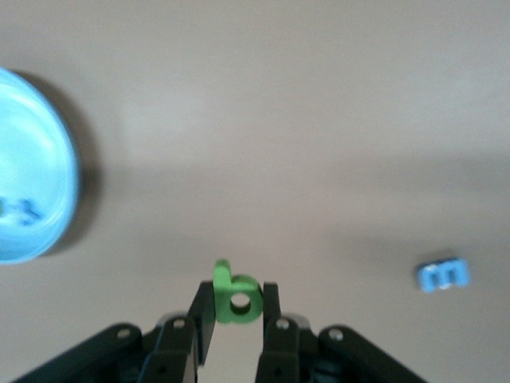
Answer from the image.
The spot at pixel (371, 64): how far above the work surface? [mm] It's 0 mm up.
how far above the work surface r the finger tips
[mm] The tips are 134 mm up.
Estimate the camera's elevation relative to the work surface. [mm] The camera is at 280 mm.
